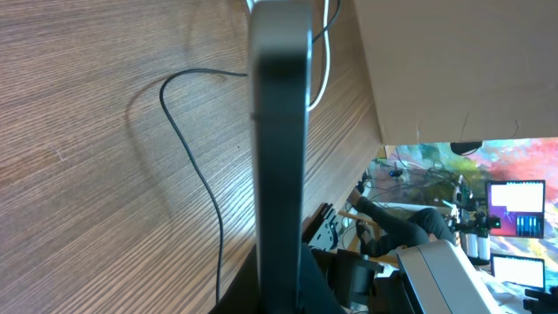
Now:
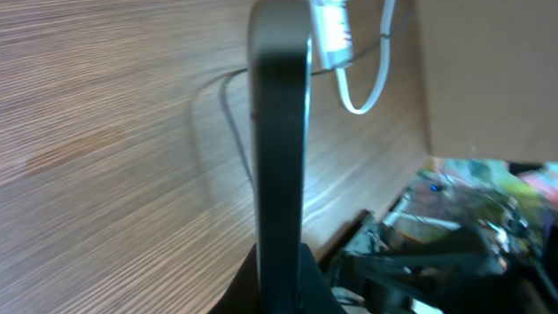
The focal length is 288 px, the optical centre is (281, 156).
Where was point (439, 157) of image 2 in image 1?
[390, 144]
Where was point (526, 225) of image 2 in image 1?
[472, 197]
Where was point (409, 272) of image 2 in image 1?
moved
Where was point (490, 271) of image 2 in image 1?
moved
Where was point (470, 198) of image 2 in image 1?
[424, 179]
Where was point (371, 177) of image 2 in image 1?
[327, 171]
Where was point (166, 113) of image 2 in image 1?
[104, 130]
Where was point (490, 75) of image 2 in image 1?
[425, 64]
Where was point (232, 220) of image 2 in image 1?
[189, 231]
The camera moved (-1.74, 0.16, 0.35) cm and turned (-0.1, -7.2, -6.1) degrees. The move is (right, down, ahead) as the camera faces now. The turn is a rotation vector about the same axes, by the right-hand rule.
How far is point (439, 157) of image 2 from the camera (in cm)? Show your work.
Match in image 1: (390, 144)
Lens distortion: small
Without the rotation = (390, 144) rotated by (0.1, 7.2, 6.1) degrees = (434, 157)
Disparity in x = 434 - 439 = -5 px, too small to triangulate
Depth: about 87.2 cm
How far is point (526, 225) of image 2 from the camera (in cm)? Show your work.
Match in image 1: (472, 197)
Lens distortion: small
Without the rotation = (472, 197) rotated by (0.1, 7.2, 6.1) degrees = (523, 225)
Disparity in x = 523 - 526 = -3 px, too small to triangulate
Depth: about 189.7 cm
